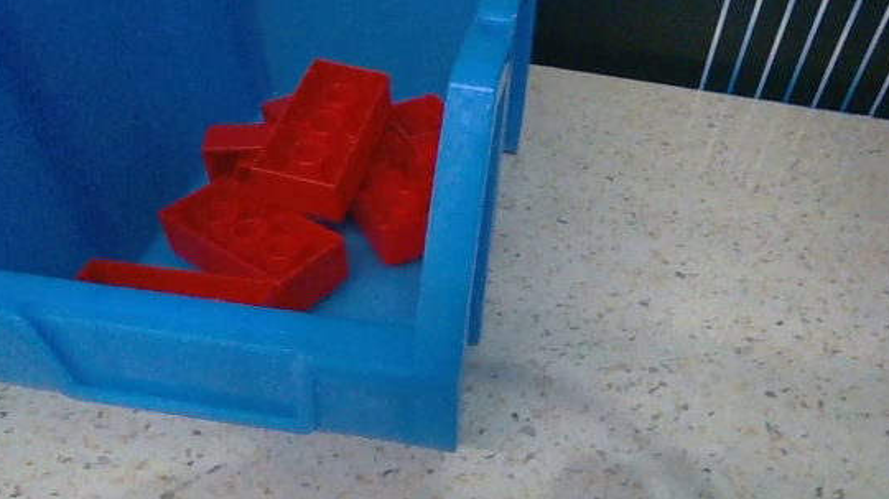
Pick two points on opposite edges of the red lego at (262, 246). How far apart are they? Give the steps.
True size ≈ 6.7 cm
Edges: (182, 201), (335, 288)
Apparent size = √((335 − 182)² + (288 − 201)²) = 176 px
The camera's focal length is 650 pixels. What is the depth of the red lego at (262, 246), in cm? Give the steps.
Distance from the camera = focal length × true size ÷ apparent size = 650 × 6.7 ÷ 176 = 24.7 cm
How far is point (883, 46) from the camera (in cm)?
38.8
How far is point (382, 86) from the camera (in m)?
0.260
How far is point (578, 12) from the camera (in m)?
0.407
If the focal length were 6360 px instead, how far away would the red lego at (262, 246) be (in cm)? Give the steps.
Distance from the camera = focal length × true size ÷ apparent size = 6360 × 6.7 ÷ 176 = 242.1 cm
